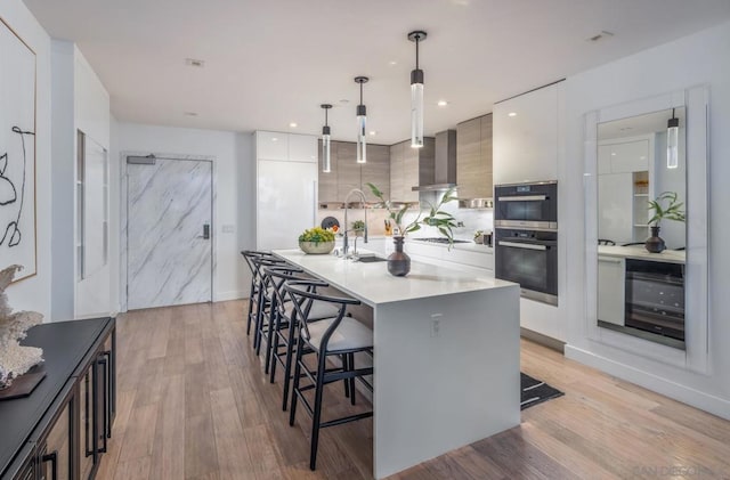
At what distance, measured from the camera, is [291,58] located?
9.95ft

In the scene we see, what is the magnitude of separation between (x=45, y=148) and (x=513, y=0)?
3.08 metres

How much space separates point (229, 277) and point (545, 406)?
14.9ft

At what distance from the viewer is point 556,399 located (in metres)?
2.74

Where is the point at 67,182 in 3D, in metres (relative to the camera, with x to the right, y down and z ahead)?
(-2.12, -0.41, 2.78)

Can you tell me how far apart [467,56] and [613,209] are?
65.6 inches

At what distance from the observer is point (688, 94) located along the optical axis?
2.63m

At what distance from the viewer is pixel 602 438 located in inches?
89.6

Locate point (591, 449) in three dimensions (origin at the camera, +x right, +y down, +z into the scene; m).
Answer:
(1.26, 1.17, 2.16)

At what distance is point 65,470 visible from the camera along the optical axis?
1.35m

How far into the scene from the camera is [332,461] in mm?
2055

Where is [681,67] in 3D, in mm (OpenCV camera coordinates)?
(2178, -1185, 2682)

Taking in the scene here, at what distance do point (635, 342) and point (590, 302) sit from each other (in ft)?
1.45

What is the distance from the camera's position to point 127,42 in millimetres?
2777

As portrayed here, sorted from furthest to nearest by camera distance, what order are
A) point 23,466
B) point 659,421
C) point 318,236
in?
point 318,236 > point 659,421 > point 23,466

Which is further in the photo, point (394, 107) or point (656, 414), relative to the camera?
point (394, 107)

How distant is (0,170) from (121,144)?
3.62 meters

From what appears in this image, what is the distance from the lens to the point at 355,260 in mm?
3350

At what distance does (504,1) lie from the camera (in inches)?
87.3

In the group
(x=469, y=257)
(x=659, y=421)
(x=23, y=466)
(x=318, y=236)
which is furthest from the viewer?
(x=469, y=257)

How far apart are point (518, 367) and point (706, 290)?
1410 mm

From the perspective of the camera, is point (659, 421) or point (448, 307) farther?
point (659, 421)
